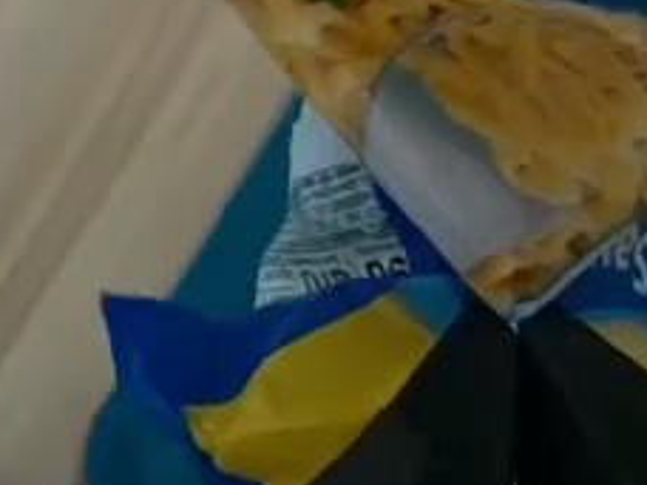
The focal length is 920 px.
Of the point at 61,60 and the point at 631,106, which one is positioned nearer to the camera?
the point at 631,106

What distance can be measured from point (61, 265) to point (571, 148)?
0.841 feet

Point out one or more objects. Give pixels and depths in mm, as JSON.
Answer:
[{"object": "blue noodle pack", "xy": [500, 123], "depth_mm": 101}]

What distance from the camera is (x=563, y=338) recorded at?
8.9 cm

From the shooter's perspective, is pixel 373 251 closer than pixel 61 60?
Yes

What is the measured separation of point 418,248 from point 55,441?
0.250 metres

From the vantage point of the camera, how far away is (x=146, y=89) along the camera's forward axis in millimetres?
327

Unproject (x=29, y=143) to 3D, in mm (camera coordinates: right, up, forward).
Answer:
(-103, 36, 340)

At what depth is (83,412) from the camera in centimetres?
32.3

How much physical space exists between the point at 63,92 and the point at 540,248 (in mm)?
271

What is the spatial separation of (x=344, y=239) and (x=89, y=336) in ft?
0.744

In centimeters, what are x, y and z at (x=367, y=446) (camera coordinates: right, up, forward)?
(0.3, -1.5, 6.9)

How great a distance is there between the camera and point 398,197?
3.97 inches

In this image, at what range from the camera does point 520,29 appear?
10.8cm

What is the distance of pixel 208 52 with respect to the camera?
12.60 inches

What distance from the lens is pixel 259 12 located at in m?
0.106

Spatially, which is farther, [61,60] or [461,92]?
[61,60]

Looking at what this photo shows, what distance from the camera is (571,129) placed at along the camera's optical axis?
0.105m
